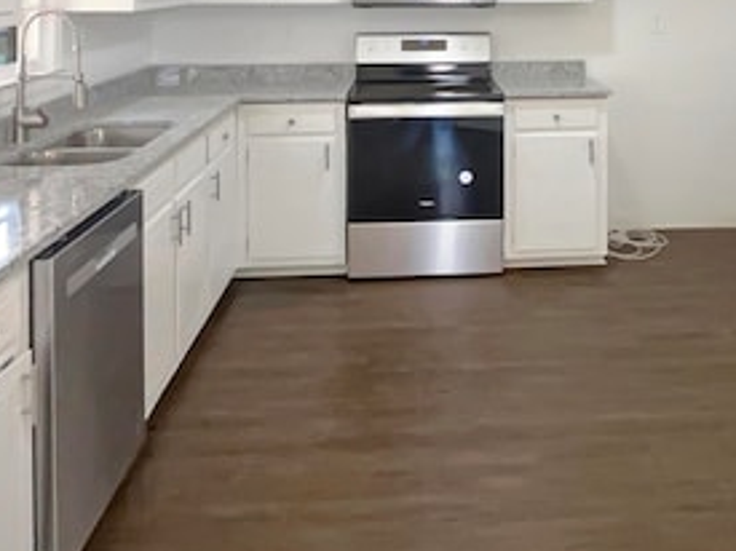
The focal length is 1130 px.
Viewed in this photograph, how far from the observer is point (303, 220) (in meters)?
5.64

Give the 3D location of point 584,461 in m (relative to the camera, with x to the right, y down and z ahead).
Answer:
(0.68, 0.57, 3.51)

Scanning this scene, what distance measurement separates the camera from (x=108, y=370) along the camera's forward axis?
10.3 feet

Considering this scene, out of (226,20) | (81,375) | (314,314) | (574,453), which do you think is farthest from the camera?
(226,20)

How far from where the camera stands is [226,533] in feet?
10.4

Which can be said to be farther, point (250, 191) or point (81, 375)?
point (250, 191)

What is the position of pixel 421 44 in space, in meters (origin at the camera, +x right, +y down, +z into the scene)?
(0.30, -1.28, 6.17)

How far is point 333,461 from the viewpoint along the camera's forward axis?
3.59 m

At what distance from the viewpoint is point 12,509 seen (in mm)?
2480

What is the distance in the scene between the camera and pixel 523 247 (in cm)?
574

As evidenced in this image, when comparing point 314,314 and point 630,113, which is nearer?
point 314,314

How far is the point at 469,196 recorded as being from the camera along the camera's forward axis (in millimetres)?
5597

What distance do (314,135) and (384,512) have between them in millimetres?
2711

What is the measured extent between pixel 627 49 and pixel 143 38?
272 cm

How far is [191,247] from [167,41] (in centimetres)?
226

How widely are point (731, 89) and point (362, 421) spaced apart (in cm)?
369

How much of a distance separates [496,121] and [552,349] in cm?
143

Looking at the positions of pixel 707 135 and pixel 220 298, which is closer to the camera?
pixel 220 298

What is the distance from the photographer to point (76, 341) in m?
2.83

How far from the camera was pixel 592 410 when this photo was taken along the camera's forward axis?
392 centimetres

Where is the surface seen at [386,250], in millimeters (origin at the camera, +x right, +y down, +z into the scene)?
(99, -131, 5634)

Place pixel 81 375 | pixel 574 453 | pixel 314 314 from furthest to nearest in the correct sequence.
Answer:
1. pixel 314 314
2. pixel 574 453
3. pixel 81 375

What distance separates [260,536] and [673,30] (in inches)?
172
